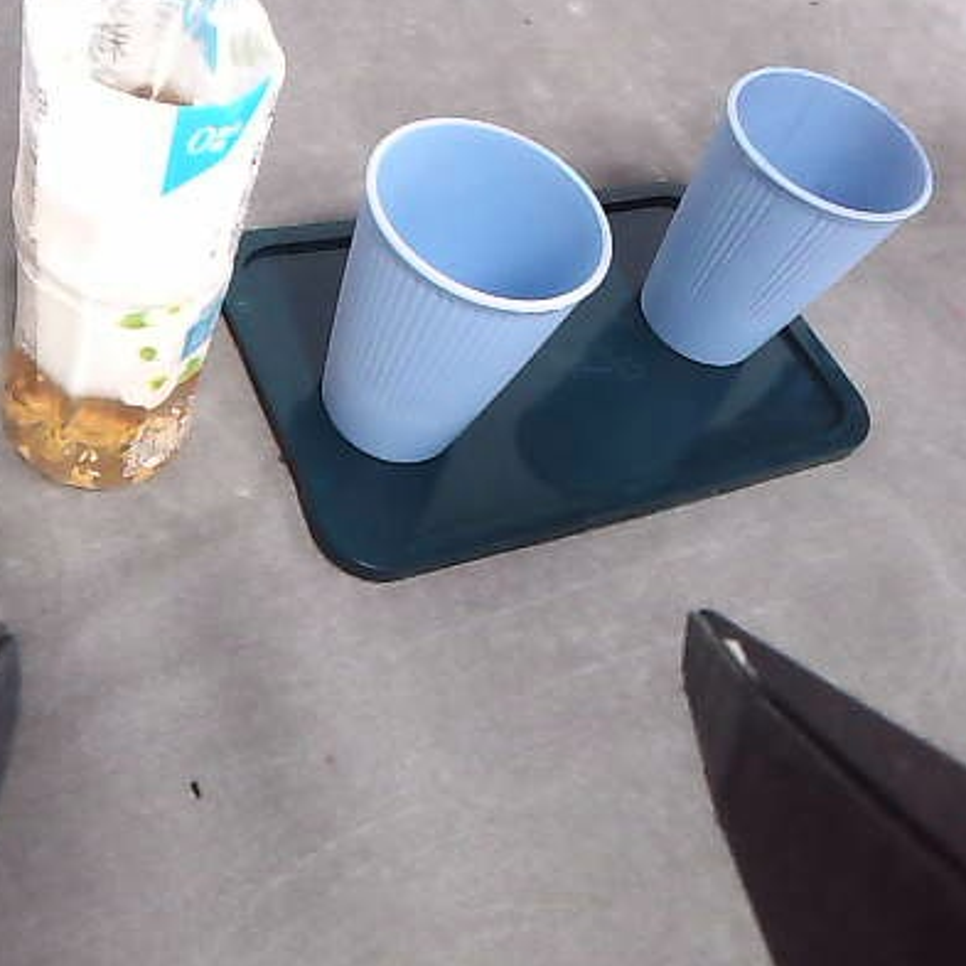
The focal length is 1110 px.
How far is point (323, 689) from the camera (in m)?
0.36
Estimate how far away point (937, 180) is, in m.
0.64
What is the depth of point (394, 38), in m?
0.58
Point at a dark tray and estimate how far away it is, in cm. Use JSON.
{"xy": [613, 428], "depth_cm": 45.4}
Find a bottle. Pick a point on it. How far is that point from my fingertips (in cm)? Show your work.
Where the fingertips would meet: at (364, 651), depth ≈ 12.3 cm
Bottle: at (153, 62), depth ≈ 25.2 cm
Ahead = object depth - fingertip depth = 25.2 - 12.3 = 12.9 cm
Right of the fingertips ≈ -4.7 cm
Down from the fingertips ≈ -10.2 cm
Distance = sqrt(ahead^2 + right^2 + down^2) = sqrt(12.9^2 + (-4.7)^2 + (-10.2)^2) = 17.1 cm
